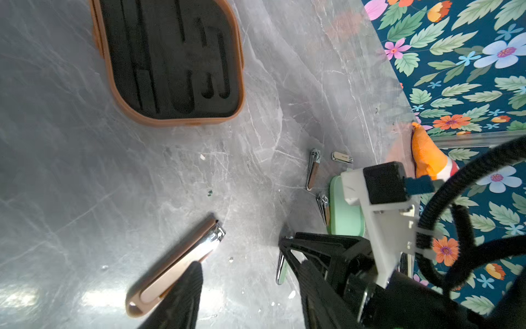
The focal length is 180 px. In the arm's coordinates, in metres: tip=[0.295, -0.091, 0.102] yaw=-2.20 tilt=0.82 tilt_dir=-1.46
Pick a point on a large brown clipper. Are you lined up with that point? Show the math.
Large brown clipper: at (176, 264)
Where the gripper would land if lowered straight down: (192, 230)
Error right in the picture ~ -0.016 m
Error up in the picture ~ -0.022 m
Picture right, in the arm's axes = (cos(yaw), sin(yaw)) = (cos(-2.20), sin(-2.20)) = (-0.589, -0.808)
Picture up, in the arm's axes = (-sin(yaw), cos(yaw)) = (0.808, -0.589)
Move = error right * picture right + error up * picture up = -0.016 * (-0.589, -0.808) + (-0.022) * (0.808, -0.589) = (-0.008, 0.026) m
Goal = tip + move = (0.295, -0.091) + (-0.008, 0.026) = (0.287, -0.065) m
Distance to move = sqrt((-0.008)**2 + 0.026**2) = 0.027 m
Lined up (within 0.02 m)? 0.027 >= 0.02, so no
